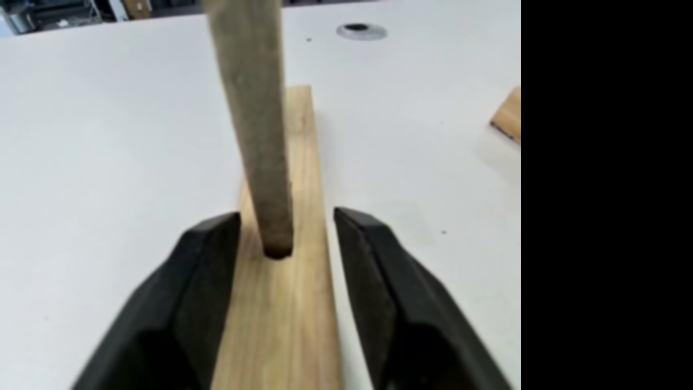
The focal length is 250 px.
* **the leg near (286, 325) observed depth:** 3in
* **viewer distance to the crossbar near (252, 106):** 2in
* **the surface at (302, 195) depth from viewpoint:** 5in
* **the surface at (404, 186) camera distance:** 7in
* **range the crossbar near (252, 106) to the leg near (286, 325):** 3in
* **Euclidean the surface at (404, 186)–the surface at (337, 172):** 2in
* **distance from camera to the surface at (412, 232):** 6in
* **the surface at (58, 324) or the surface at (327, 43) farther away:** The surface at (327, 43)
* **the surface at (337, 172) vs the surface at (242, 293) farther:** The surface at (337, 172)
